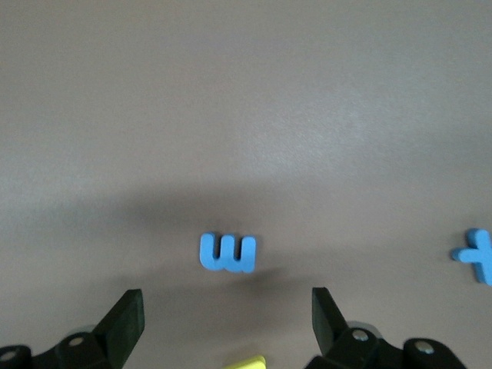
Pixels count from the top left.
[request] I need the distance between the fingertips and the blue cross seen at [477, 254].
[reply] 163 mm.
